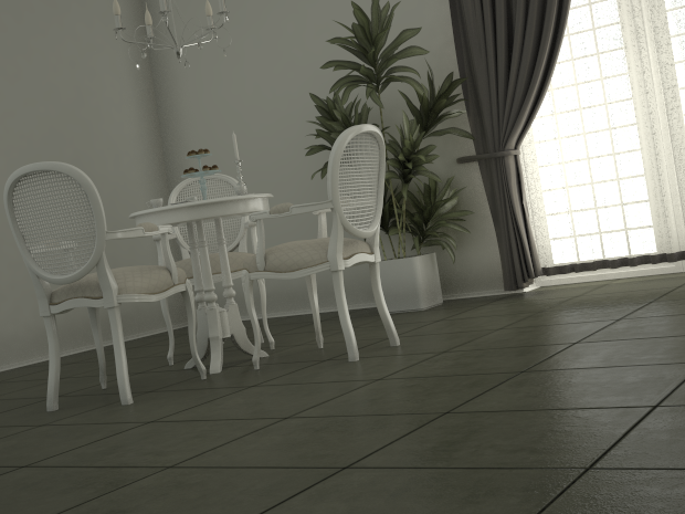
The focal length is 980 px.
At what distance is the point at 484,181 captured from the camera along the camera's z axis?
21.5 ft

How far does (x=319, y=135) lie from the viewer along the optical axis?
21.6 ft

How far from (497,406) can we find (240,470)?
813 millimetres

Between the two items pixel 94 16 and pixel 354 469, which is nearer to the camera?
pixel 354 469

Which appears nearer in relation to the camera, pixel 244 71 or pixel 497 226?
pixel 497 226

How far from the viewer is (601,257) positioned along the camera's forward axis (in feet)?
20.7

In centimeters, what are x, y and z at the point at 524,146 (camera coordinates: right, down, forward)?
(121, -74, 650)

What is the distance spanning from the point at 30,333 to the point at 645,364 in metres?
4.79

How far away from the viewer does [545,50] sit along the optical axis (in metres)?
6.10

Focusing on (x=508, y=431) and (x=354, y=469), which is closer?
(x=354, y=469)

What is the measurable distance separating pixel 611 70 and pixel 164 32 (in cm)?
379

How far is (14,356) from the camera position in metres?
6.70

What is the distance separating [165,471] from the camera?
2710 mm

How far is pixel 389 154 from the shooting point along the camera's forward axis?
23.2ft

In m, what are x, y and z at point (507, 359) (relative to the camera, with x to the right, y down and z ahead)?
(0.63, 0.39, 3.79)

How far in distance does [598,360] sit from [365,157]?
1.58 m

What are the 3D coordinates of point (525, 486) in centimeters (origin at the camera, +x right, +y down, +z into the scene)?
(38, 47, 205)

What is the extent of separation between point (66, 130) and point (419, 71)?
8.84 feet

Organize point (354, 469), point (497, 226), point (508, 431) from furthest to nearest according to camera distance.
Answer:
point (497, 226) > point (508, 431) > point (354, 469)

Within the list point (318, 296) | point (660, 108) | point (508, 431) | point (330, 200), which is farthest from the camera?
point (318, 296)

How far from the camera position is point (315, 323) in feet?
16.6

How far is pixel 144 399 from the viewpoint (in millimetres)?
4188

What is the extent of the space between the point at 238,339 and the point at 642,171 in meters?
2.79
